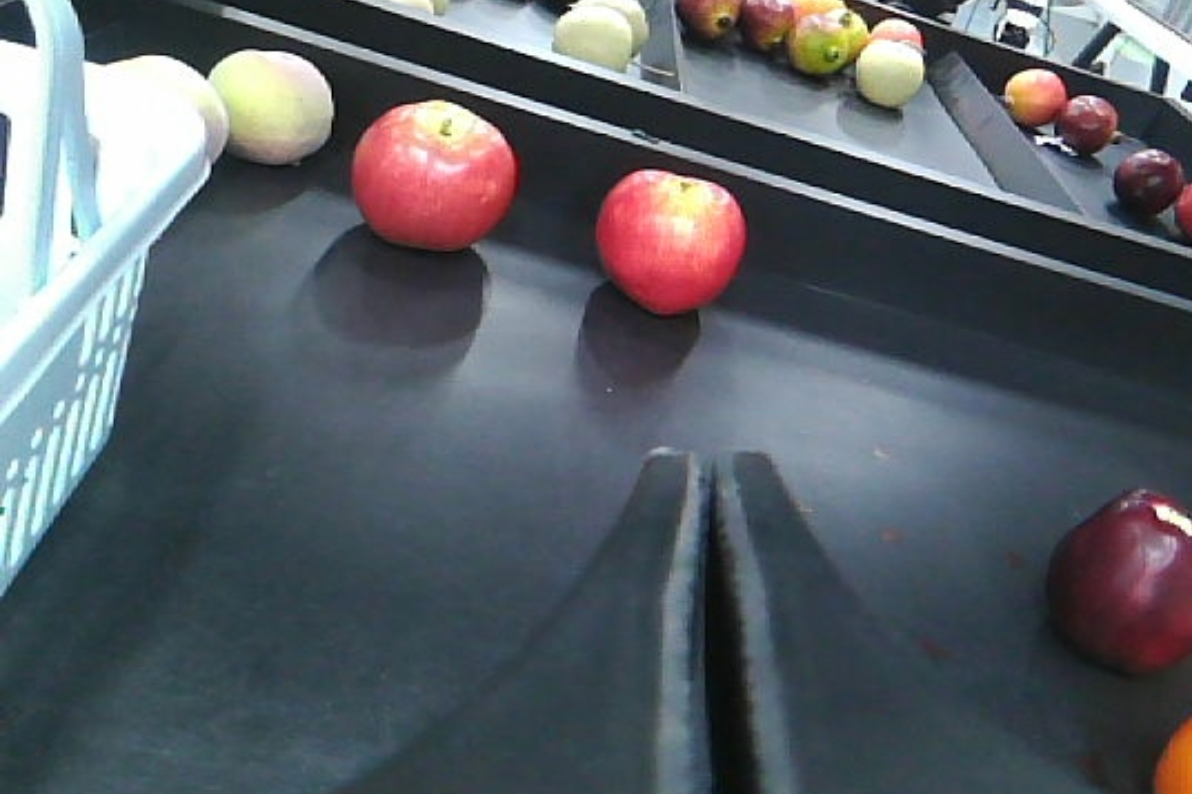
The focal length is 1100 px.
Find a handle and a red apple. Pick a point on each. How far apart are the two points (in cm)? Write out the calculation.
Handle: pixel (52, 132), depth ~ 28.8 cm
Red apple: pixel (432, 170), depth ~ 66.0 cm
Difference in the image plane ~ 2.1 cm
Depth difference = 66.0 - 28.8 = 37.2 cm
Straight-line distance = sqrt(difference in the image plane**2 + depth difference**2) = sqrt(2.1**2 + 37.2**2) = 37.3 cm
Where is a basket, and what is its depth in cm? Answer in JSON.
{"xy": [81, 265], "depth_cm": 32.0}
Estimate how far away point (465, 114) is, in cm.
70.0
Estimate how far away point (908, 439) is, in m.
0.693
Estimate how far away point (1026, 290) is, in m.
0.849
